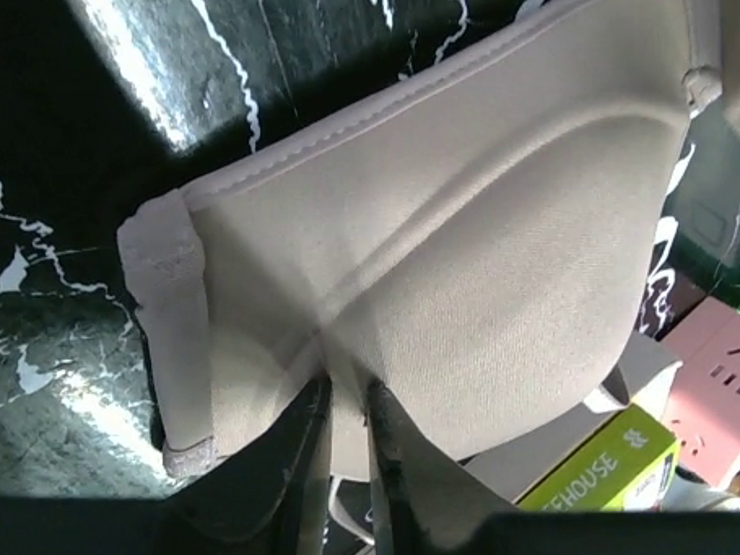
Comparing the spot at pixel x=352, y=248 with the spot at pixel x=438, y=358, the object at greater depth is the spot at pixel x=438, y=358.
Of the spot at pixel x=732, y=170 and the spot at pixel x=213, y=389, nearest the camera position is the spot at pixel x=213, y=389.
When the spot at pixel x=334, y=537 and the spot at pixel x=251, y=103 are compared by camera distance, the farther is the spot at pixel x=334, y=537.
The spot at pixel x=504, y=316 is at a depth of 6 inches.
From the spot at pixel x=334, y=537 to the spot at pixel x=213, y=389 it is 5 inches.
